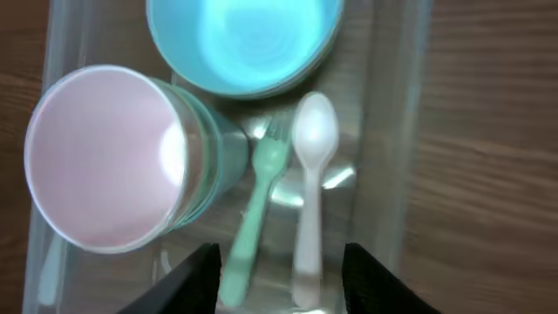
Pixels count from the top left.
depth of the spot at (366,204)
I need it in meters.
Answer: 0.215 m
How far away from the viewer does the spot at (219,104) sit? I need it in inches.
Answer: 9.3 in
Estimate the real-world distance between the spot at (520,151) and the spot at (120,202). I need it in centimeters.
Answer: 25.6 cm
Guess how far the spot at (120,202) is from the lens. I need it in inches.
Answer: 5.7 in
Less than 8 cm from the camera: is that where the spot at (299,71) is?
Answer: No
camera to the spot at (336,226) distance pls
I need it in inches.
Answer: 8.6 in
